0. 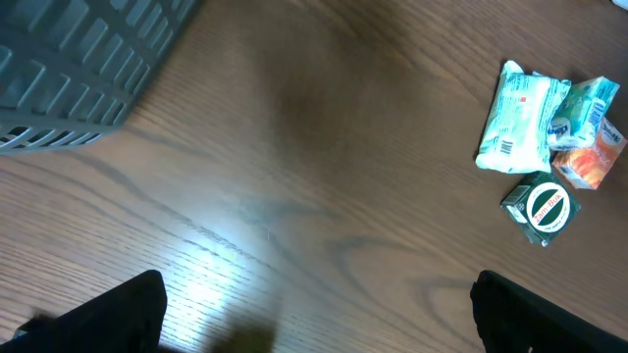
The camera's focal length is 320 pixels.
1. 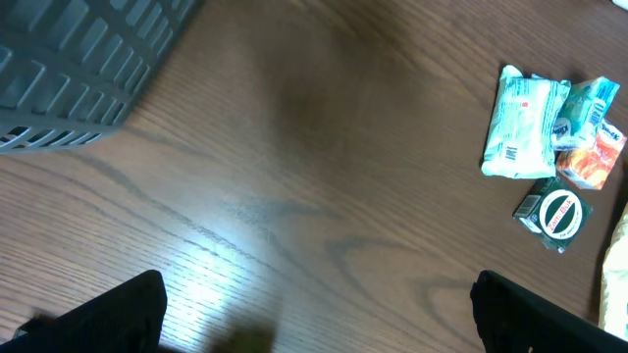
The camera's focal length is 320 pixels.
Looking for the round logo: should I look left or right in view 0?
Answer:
right
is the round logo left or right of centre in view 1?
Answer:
right
